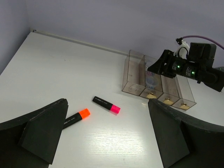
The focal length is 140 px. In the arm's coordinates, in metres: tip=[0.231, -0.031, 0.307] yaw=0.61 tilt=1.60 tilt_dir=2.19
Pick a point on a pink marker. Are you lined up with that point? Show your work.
Pink marker: at (106, 104)
Where the gripper would land if lowered vertically: (78, 162)
Offset right in the image ≈ 0.070 m
Offset up in the image ≈ 0.187 m
Image right, in the arm's axes = (cos(yaw), sin(yaw)) = (cos(0.61), sin(0.61)) = (0.820, 0.573)
Image up, in the arm's axes = (-sin(yaw), cos(yaw)) = (-0.573, 0.820)
Move = offset right · image right + offset up · image up = 0.070 · (0.820, 0.573) + 0.187 · (-0.573, 0.820) = (-0.050, 0.193) m
New position = tip + move = (0.231, -0.031) + (-0.050, 0.193) = (0.181, 0.162) m
Length of the move = √((-0.050)² + 0.193²) = 0.199 m
Lined up (within 0.02 m)? 0.199 ≥ 0.02, so no
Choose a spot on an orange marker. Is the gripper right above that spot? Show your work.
Orange marker: at (76, 118)
Where the gripper would land if lowered vertically: (78, 162)
Offset right in the image ≈ -0.027 m
Offset up in the image ≈ 0.119 m
Image right, in the arm's axes = (cos(yaw), sin(yaw)) = (cos(0.61), sin(0.61)) = (0.820, 0.573)
Image up, in the arm's axes = (-sin(yaw), cos(yaw)) = (-0.573, 0.820)
Move = offset right · image right + offset up · image up = -0.027 · (0.820, 0.573) + 0.119 · (-0.573, 0.820) = (-0.090, 0.082) m
New position = tip + move = (0.231, -0.031) + (-0.090, 0.082) = (0.141, 0.051) m
Length of the move = √((-0.090)² + 0.082²) = 0.122 m
Lined up (within 0.02 m)? 0.122 ≥ 0.02, so no
